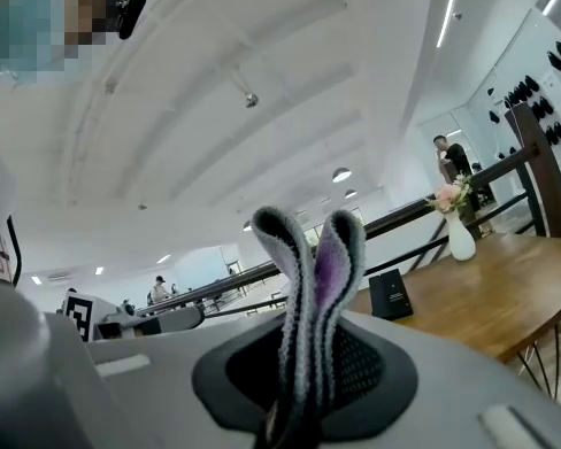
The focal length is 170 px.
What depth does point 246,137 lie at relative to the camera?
432.0 centimetres

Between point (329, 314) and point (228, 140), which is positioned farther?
point (228, 140)

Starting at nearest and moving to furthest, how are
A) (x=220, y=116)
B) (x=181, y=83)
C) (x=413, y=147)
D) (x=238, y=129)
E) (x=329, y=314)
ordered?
1. (x=329, y=314)
2. (x=181, y=83)
3. (x=413, y=147)
4. (x=220, y=116)
5. (x=238, y=129)

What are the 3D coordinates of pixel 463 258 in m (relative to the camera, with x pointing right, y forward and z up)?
(0.847, 0.541, -0.165)

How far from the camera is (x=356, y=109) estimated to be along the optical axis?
397.3cm

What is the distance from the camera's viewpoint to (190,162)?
4.506 m

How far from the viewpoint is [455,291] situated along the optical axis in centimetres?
43.5

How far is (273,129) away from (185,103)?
85.53 inches

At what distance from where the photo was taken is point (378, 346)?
55 millimetres

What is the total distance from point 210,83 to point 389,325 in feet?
12.626

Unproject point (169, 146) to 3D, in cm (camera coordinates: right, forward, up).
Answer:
(-265.3, 369.1, 180.8)

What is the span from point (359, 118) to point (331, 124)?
87.1 centimetres

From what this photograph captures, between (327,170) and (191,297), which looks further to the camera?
(327,170)

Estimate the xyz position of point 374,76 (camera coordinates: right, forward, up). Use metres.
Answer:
(1.568, 2.287, 2.707)

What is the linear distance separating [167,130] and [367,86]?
4.308m

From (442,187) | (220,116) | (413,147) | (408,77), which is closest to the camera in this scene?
(442,187)

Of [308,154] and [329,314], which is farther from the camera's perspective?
[308,154]

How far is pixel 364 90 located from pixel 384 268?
4.102 metres

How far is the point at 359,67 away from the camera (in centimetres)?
259.3

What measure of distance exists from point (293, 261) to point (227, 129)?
15.140 ft

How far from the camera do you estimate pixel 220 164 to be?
4.982 m

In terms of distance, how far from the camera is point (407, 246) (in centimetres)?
198.9

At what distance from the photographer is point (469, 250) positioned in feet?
1.722
